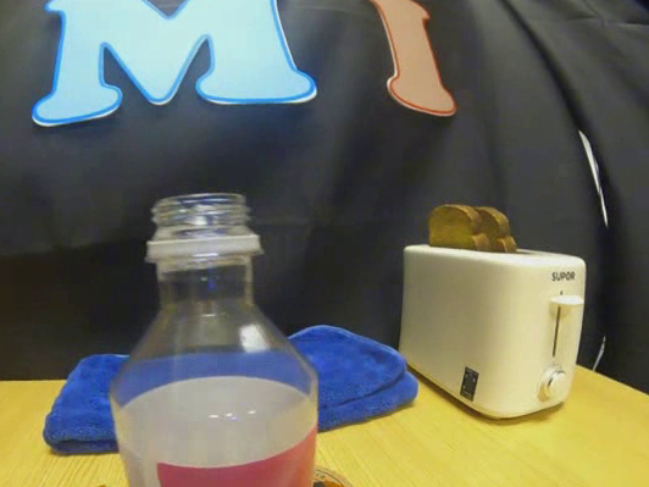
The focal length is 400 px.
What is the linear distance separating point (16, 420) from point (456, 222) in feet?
1.646

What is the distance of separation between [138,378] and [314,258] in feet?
1.323

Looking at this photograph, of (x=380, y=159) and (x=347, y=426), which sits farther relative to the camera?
(x=380, y=159)

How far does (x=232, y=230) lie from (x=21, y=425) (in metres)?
0.343

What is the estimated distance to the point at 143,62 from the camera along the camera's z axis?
406 mm

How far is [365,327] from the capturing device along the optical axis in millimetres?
505

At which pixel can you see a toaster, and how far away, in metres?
[494, 327], 0.303 metres

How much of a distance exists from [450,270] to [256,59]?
37.5cm

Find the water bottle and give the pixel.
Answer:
(218, 459)

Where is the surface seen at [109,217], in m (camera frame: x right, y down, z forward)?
(-0.236, -0.042, 0.386)

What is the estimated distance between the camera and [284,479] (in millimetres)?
76

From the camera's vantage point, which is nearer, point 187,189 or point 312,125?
point 187,189

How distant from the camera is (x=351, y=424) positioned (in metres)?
0.306

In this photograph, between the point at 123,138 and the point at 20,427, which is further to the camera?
the point at 123,138

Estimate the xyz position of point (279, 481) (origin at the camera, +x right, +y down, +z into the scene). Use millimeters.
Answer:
(-7, 62, 74)

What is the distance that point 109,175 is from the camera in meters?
0.387

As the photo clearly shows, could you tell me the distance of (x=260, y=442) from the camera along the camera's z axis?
2.83 inches

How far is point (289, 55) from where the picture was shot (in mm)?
479

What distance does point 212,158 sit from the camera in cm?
43.3
